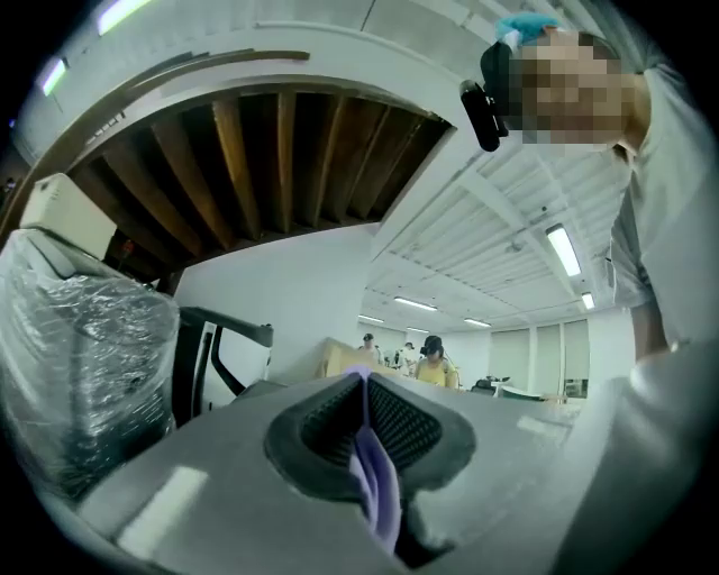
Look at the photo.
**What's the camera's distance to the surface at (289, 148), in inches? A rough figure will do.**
29 inches.

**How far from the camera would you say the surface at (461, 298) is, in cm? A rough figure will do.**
339 centimeters.

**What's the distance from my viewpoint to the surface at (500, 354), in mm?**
4343 millimeters.

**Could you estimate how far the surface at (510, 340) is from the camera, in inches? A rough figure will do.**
166 inches.

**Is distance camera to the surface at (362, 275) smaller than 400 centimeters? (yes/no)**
Yes.

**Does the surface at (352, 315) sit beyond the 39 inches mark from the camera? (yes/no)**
Yes.

